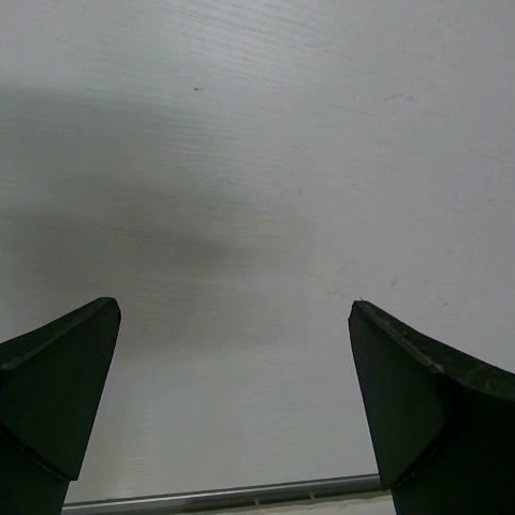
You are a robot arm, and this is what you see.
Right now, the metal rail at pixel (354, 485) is 32 cm from the gripper tips.
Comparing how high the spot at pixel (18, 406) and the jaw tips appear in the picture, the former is lower.
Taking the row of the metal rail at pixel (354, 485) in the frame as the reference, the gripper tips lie above it.
